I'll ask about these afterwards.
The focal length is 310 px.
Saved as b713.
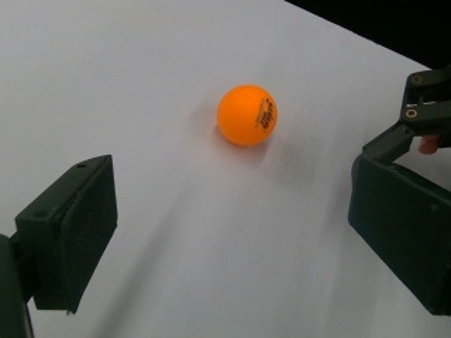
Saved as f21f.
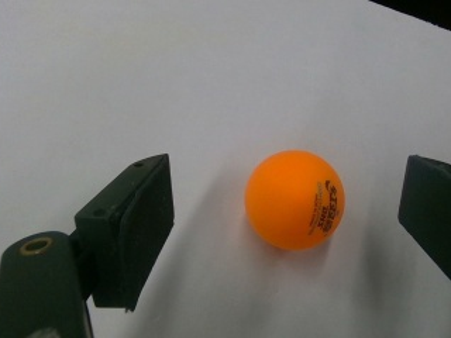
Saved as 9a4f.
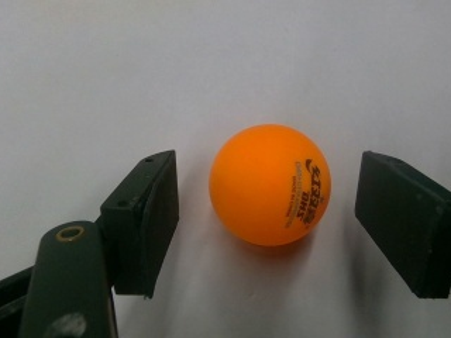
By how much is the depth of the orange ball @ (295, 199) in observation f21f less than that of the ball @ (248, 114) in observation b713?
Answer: 0.080 metres
